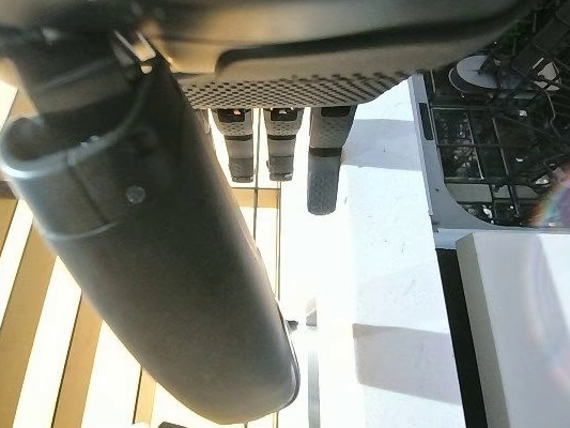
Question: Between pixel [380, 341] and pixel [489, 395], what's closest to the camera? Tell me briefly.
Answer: Pixel [380, 341] is nearer the lens.

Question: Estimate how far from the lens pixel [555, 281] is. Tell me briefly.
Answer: Somewhere near 20.2 centimeters.

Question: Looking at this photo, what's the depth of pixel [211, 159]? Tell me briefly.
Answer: Pixel [211, 159] sits about 6.5 centimeters away.

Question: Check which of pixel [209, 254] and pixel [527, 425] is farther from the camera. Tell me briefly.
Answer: My answer is pixel [527, 425].

